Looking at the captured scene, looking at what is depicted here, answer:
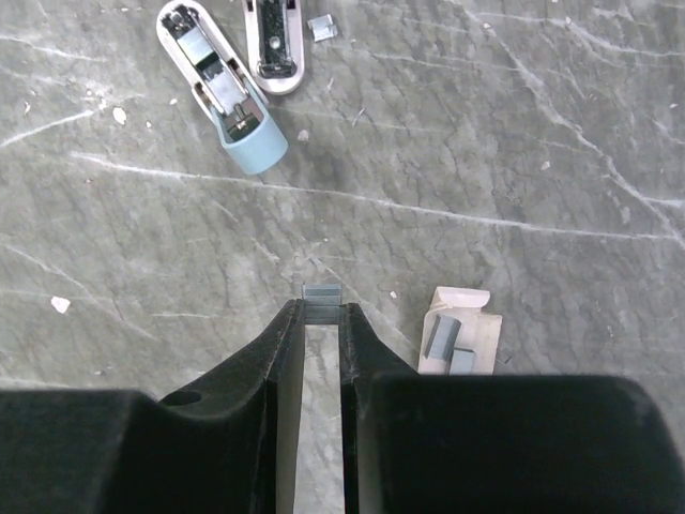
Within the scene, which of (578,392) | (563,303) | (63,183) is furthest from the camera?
(563,303)

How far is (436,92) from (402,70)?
21 mm

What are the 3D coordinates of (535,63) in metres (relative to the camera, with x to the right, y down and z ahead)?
(0.101, -0.101, 0.242)

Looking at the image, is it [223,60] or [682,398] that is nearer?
[223,60]

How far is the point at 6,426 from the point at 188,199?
0.226 m

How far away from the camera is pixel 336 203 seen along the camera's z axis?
0.818 feet

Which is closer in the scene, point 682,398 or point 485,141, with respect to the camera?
point 485,141

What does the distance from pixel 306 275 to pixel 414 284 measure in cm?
6.0

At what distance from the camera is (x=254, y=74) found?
231 millimetres

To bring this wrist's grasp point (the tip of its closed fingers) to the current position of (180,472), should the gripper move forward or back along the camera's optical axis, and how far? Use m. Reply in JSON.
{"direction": "back", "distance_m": 0.107}

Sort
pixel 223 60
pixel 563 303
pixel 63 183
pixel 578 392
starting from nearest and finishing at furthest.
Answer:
pixel 578 392, pixel 223 60, pixel 63 183, pixel 563 303

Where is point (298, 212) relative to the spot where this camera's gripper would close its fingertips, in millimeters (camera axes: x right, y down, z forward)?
(-18, -42, 100)

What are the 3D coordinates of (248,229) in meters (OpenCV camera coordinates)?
(-0.050, -0.015, 0.250)

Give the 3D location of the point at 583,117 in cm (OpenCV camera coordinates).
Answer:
(13.0, -7.5, 24.7)

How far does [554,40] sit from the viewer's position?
24.0cm

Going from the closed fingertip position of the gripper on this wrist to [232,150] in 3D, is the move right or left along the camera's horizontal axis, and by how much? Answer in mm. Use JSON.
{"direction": "left", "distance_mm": 36}

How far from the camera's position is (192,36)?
0.714ft

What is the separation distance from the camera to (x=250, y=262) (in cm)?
25.3

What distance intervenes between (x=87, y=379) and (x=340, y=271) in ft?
0.509

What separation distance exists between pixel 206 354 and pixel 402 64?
0.621ft

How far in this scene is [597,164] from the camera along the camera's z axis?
25.2 centimetres

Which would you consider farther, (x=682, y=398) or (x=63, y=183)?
(x=682, y=398)

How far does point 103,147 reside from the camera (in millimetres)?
240

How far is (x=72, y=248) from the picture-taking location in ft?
0.811

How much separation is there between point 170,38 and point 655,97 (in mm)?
253

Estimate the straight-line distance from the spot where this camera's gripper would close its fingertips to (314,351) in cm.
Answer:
11.9

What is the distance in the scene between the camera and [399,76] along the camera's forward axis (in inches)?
9.45
